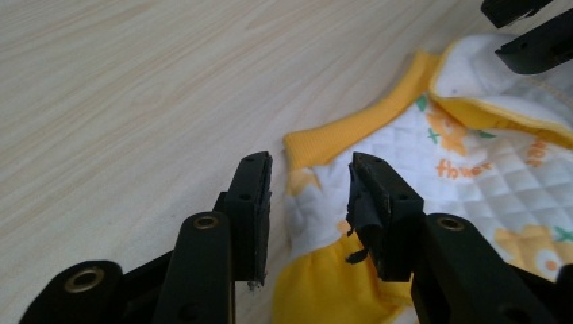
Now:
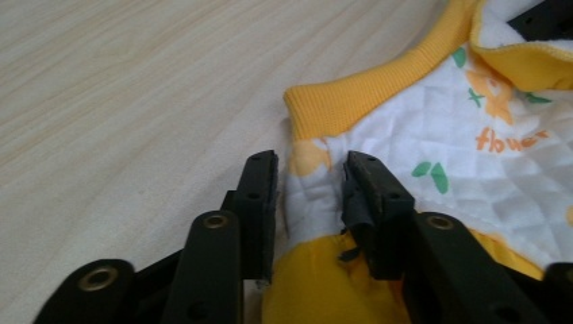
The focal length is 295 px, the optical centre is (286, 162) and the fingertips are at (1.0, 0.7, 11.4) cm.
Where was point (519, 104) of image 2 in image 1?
[472, 138]
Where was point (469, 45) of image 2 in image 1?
[428, 93]
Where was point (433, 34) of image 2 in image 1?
[400, 85]
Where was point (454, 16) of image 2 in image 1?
[417, 71]
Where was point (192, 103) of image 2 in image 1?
[211, 143]
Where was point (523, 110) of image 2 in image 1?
[475, 143]
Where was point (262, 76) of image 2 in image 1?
[266, 121]
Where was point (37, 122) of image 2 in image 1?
[93, 157]
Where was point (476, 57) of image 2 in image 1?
[434, 103]
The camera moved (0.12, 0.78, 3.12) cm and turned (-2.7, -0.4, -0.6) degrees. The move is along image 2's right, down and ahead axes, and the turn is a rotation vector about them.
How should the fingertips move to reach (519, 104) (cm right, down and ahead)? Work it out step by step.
Match in image 1: (472, 138)
Lens distortion: small
Without the rotation = (472, 138) rotated by (2.7, 0.4, 0.6) degrees = (476, 126)
Shift in x = 476 − 519 = -43 px
Pixels from centre = 476 − 286 = 190 px
Depth = (focal length × move right − pixels from centre × move ahead) / shift = (295 × 0.12 − 190 × 3.12) / (-43) = (35.4 − 592.8) / (-43) = -557.4 / (-43) = 13.0 cm
Right of the camera = (x − centre x) × depth / focal length = (519 − 286) × 13.0 / 295 = 10.3 cm
Down from the camera = (y − centre y) × depth / focal length = (104 − 162) × 13.0 / 295 = -2.6 cm
Offset = (right, down, depth) − fingertips = (10.3, -2.6, 13.0) − (1.0, 0.7, 11.4) = (9.3, -3.3, 1.6) cm
Between the fingers? no
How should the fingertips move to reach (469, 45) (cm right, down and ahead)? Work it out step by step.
Match in image 1: (428, 93)
Lens distortion: small
Without the rotation = (428, 93) rotated by (2.7, 0.4, 0.6) degrees = (433, 79)
Shift in x = 433 − 469 = -36 px
Pixels from centre = 433 − 286 = 147 px
Depth = (focal length × move right − pixels from centre × move ahead) / shift = (295 × 0.12 − 147 × 3.12) / (-36) = (35.4 − 458.64) / (-36) = -423.24 / (-36) = 11.8 cm
Right of the camera = (x − centre x) × depth / focal length = (469 − 286) × 11.8 / 295 = 7.3 cm
Down from the camera = (y − centre y) × depth / focal length = (45 − 162) × 11.8 / 295 = -4.7 cm
Offset = (right, down, depth) − fingertips = (7.3, -4.7, 11.8) − (1.0, 0.7, 11.4) = (6.3, -5.4, 0.4) cm
Between the fingers? no
